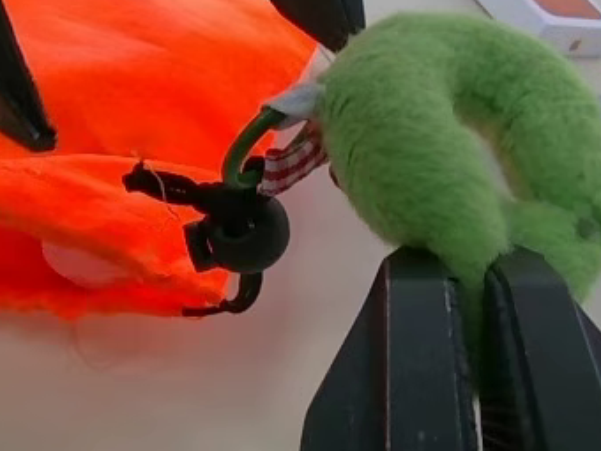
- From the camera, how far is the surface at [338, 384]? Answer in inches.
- About 2.7 inches from the camera.
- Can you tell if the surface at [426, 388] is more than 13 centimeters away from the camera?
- no
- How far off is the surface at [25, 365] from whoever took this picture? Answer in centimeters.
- Estimated at 20.1 centimeters.
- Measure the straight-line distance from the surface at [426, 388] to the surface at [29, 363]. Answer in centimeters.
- It's about 16.3 centimeters.
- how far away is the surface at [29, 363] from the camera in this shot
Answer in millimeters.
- It's about 201 millimeters away.
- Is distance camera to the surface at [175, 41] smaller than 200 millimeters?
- no
